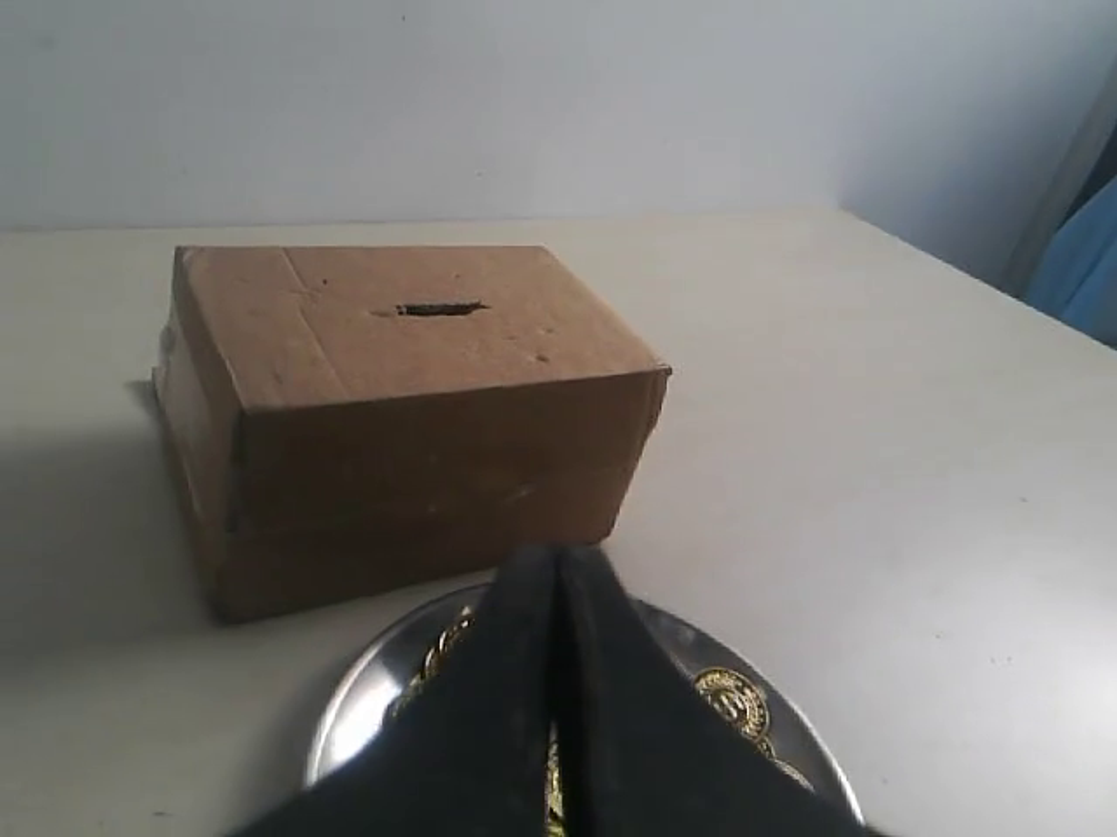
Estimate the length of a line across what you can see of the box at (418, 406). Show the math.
Actual size ≈ 16.3 cm
Edges: (383, 246), (456, 573)
Apparent size = sqrt((456 - 383)^2 + (573 - 246)^2) = 335 px
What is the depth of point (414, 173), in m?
0.717
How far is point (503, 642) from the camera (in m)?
0.089
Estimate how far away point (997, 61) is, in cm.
108.4
